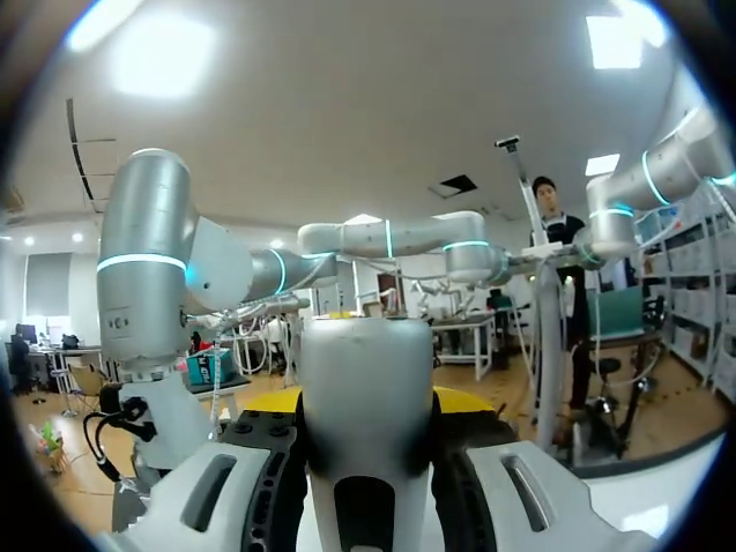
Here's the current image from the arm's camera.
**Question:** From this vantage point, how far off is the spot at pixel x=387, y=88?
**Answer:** approx. 1.46 metres

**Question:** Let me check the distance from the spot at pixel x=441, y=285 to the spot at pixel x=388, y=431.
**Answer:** approx. 3.96 metres

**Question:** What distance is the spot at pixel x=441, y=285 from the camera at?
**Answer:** approx. 3.85 metres

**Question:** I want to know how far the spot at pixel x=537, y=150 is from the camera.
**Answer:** approx. 2.09 metres

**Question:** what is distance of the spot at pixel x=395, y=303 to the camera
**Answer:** approx. 5.70 metres

